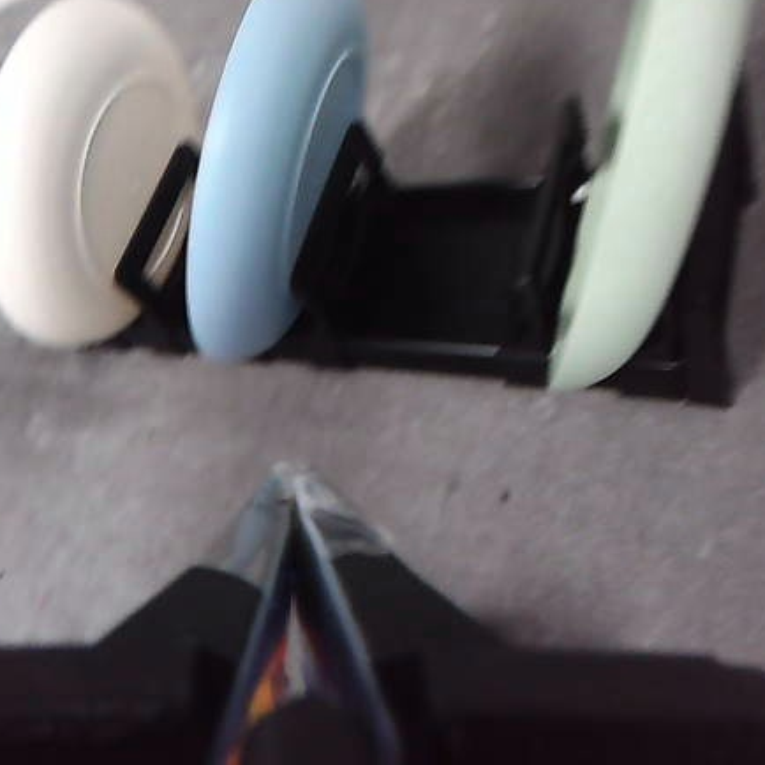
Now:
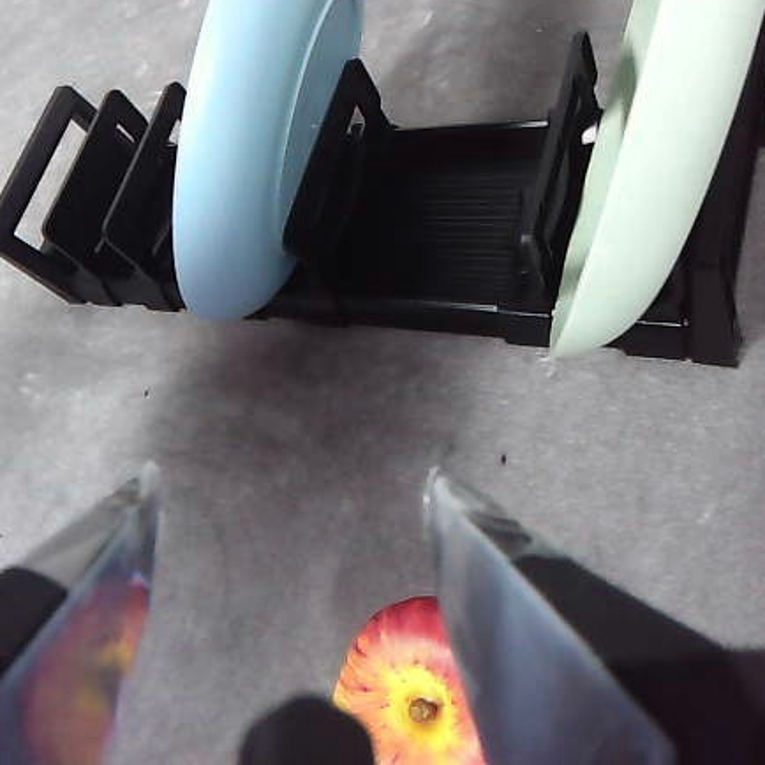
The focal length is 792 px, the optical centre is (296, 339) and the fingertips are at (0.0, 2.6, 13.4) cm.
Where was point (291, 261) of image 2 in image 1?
[297, 307]
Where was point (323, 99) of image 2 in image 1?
[327, 160]
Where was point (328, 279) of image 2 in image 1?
[334, 324]
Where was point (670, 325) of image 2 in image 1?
[663, 368]
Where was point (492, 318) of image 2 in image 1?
[492, 360]
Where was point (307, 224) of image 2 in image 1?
[313, 274]
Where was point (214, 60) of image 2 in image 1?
[226, 125]
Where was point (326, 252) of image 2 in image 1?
[332, 299]
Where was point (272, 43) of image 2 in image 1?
[283, 102]
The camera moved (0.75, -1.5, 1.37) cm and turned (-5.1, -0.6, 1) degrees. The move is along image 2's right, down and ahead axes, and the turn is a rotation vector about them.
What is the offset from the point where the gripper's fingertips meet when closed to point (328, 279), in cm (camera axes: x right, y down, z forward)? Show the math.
Match in image 1: (334, 324)
Lens distortion: small
Without the rotation = (334, 324) rotated by (5.1, 0.6, -1) degrees = (342, 252)
Parallax in y = 252 - 279 = -27 px
Pixels from centre = 252 - 339 = -87 px
Depth = (focal length * move down - pixels from centre * move ahead) / parallax = (792 * (-1.5) - (-87) * 1.37) / (-27) = (-1188 - (-119.19)) / (-27) = -1068.81 / (-27) = 39.6 cm
Right of the camera = (x - centre x) * depth / focal length = (328 - 296) * 39.6 / 792 = 1.6 cm
Down from the camera = (y - centre y) * depth / focal length = (279 - 339) * 39.6 / 792 = -3.0 cm
Offset = (right, down, depth) - fingertips = (1.6, -3.0, 39.6) - (0.0, 2.6, 13.4) = (1.6, -5.6, 26.2) cm
Would closing now pinch that exact spot? no
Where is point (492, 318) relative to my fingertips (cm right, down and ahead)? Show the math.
Match in image 1: (492, 360)
Lens distortion: small
Without the rotation = (492, 360) rotated by (5.1, 0.6, -1) degrees = (501, 286)
Parallax in y = 286 - 318 = -32 px
Pixels from centre = 286 - 339 = -53 px
Depth = (focal length * move down - pixels from centre * move ahead) / parallax = (792 * (-1.5) - (-53) * 1.37) / (-32) = (-1188 - (-72.61)) / (-32) = -1115.39 / (-32) = 34.9 cm
Right of the camera = (x - centre x) * depth / focal length = (492 - 296) * 34.9 / 792 = 8.6 cm
Down from the camera = (y - centre y) * depth / focal length = (318 - 339) * 34.9 / 792 = -0.9 cm
Offset = (right, down, depth) - fingertips = (8.6, -0.9, 34.9) - (0.0, 2.6, 13.4) = (8.6, -3.5, 21.5) cm
Would closing now pinch that exact spot? no
